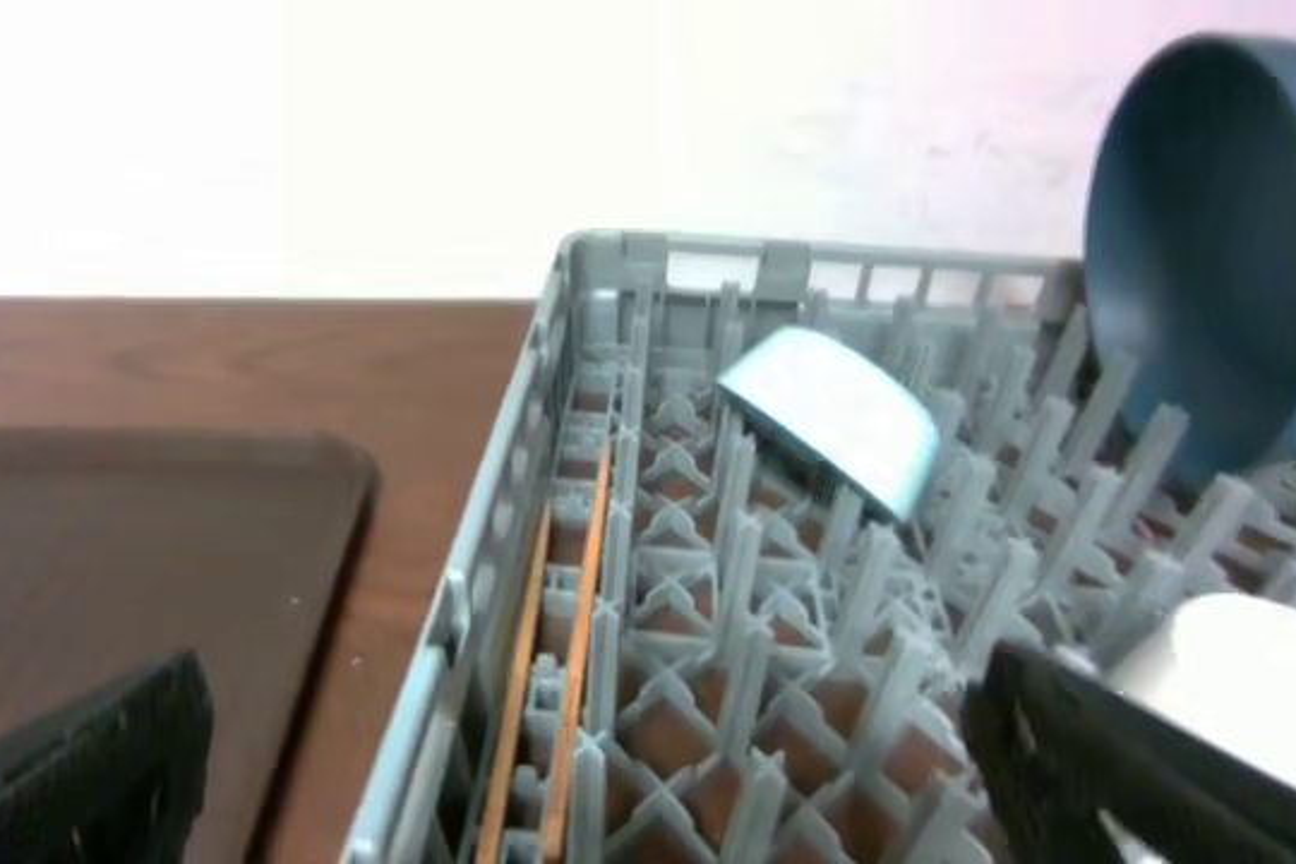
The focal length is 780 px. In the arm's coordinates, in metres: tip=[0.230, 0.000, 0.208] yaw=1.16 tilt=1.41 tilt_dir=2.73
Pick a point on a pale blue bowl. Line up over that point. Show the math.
Pale blue bowl: at (838, 411)
Going straight down, the gripper lands: below the picture
Gap right in the picture ≈ 0.113 m
Gap up in the picture ≈ 0.232 m
Picture right, in the arm's axes = (cos(yaw), sin(yaw)) = (cos(1.16), sin(1.16)) = (0.399, 0.917)
Picture up, in the arm's axes = (-sin(yaw), cos(yaw)) = (-0.917, 0.399)
Move = gap right · picture right + gap up · picture up = 0.113 · (0.399, 0.917) + 0.232 · (-0.917, 0.399) = (-0.168, 0.196) m
Goal = tip + move = (0.230, 0.000) + (-0.168, 0.196) = (0.062, 0.196) m
Distance to move = √((-0.168)² + 0.196²) = 0.258 m
Lined up to begin with (within 0.02 m)? 0.258 ≥ 0.02, so no
